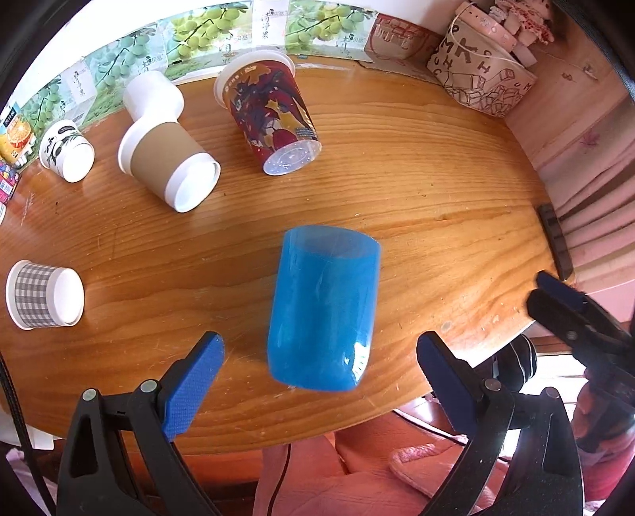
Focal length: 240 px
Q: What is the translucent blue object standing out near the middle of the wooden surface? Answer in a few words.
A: A blue plastic cup
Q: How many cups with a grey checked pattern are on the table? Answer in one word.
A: One
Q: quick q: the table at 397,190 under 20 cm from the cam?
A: No.
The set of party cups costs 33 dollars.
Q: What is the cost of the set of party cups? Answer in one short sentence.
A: The set of party cups costs 33 dollars.
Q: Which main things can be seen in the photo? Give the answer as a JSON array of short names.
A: ["wooden table", "blue cup", "red patterned cup", "brown and white cup", "checked cup", "black gripper", "pink curtain", "basket"]
